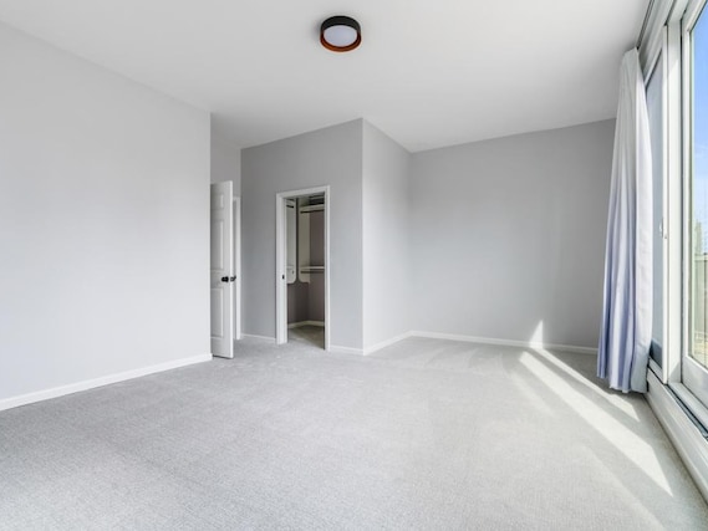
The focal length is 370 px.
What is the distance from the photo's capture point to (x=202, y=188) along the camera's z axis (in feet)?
13.4

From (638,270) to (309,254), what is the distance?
5.00 metres

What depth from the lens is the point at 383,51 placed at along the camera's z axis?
306cm

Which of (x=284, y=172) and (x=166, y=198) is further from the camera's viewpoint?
(x=284, y=172)

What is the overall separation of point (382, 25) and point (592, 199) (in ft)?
11.1

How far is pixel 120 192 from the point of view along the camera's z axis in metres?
3.32

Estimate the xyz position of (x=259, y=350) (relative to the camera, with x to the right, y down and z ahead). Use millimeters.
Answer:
(-1175, 1045, 4584)

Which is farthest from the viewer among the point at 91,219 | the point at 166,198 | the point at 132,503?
the point at 166,198

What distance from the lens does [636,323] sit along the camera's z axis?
9.55 ft

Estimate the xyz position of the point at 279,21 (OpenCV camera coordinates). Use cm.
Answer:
(-54, -176, 268)

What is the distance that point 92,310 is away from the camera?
10.2 ft

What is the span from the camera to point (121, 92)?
132 inches

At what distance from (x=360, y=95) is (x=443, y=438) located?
10.6ft

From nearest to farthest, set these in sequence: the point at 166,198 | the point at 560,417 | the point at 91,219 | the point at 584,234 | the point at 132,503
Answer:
the point at 132,503 → the point at 560,417 → the point at 91,219 → the point at 166,198 → the point at 584,234

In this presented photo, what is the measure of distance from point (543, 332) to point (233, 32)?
15.4 ft

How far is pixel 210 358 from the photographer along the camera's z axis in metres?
4.13

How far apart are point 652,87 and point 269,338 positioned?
4.75m

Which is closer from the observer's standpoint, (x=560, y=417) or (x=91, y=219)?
(x=560, y=417)

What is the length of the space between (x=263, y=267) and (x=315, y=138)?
6.18ft

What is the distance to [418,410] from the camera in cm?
268

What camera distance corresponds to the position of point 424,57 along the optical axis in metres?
3.16

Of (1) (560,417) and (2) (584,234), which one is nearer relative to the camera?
(1) (560,417)

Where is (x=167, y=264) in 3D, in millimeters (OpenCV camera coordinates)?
(-1891, -13, 3721)
